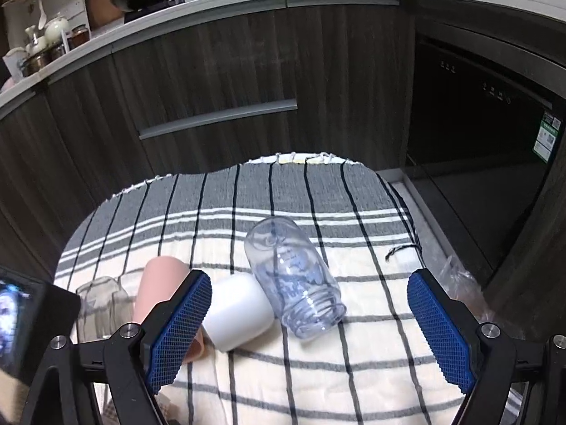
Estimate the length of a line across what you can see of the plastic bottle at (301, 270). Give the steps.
Real span: about 6.3 cm
Endpoints: (265, 293), (322, 258)
Span in pixels = sqrt((322 - 265)^2 + (293 - 258)^2) = 67 px
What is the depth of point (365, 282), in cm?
30.0
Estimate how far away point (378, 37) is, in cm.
77.3
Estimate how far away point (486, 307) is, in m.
0.58
